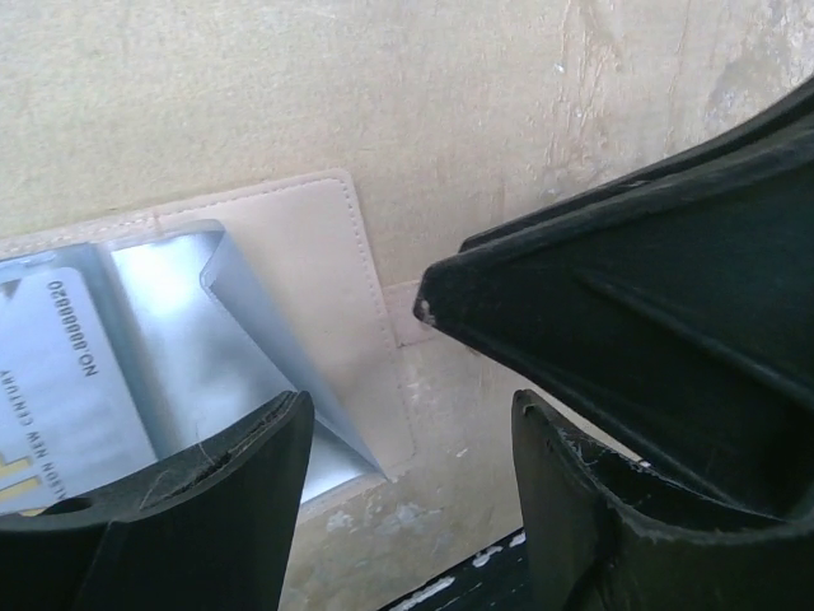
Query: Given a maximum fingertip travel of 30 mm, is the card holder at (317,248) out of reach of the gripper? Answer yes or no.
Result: yes
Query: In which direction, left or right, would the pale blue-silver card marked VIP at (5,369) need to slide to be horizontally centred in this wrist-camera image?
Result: right
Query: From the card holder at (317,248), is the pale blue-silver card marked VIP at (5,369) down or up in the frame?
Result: down
